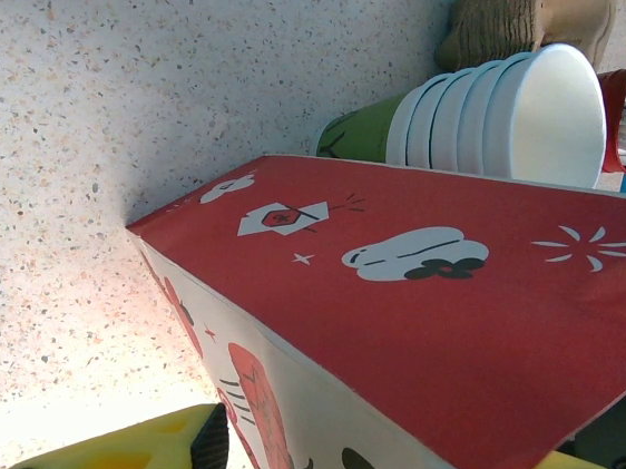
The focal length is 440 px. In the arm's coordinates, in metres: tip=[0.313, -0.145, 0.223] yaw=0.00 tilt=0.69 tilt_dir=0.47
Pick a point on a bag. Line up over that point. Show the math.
Bag: pixel (444, 334)
Going straight down, the gripper lands at: (305, 426)
Error right in the picture ≈ 0.016 m
Error up in the picture ≈ 0.023 m
Picture right, in the arm's axes = (cos(yaw), sin(yaw)) = (cos(0.00), sin(0.00)) = (1.000, 0.000)
Picture up, in the arm's axes = (-sin(yaw), cos(yaw)) = (0.000, 1.000)
Move = error right × picture right + error up × picture up = 0.016 × (1.000, 0.000) + 0.023 × (0.000, 1.000) = (0.016, 0.023) m
Goal = tip + move = (0.313, -0.145) + (0.016, 0.023) = (0.329, -0.122) m
Length of the move = √(0.016² + 0.023²) = 0.028 m
Lined up before moving (within 0.02 m)? 0.028 ≥ 0.02, so no
